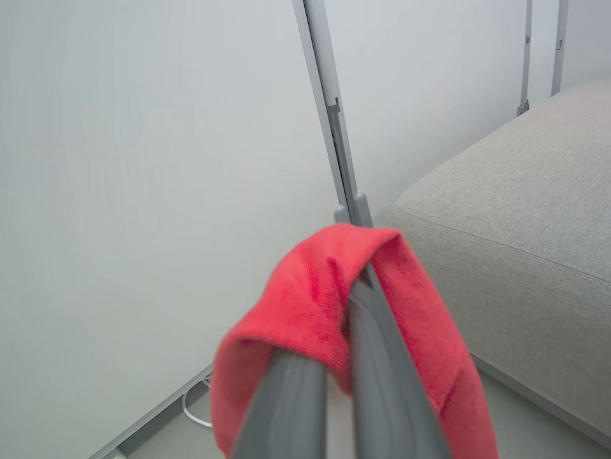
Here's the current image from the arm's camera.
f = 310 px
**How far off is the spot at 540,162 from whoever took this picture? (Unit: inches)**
That's 18.5 inches.

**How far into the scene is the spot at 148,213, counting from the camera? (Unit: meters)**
About 0.555 meters.

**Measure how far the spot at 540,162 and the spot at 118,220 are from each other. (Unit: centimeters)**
About 70.3 centimeters, straight-line.

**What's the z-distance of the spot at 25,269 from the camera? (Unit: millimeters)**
Close to 482 millimeters.

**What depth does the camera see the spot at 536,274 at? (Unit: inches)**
Somewhere near 13.7 inches.

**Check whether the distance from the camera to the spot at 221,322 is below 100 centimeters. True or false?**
true

